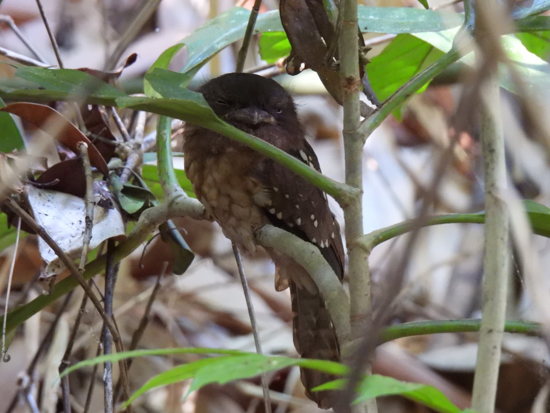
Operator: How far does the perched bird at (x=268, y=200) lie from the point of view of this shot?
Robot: 56.6 centimeters
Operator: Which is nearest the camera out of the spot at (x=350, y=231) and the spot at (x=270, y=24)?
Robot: the spot at (x=350, y=231)
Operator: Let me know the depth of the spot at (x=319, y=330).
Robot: 60.2 centimeters
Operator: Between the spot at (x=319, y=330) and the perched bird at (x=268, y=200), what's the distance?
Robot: 10.0 centimeters
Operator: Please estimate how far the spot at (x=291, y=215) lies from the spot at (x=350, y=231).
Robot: 16.7 centimeters
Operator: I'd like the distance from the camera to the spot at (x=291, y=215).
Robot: 56.7 centimeters
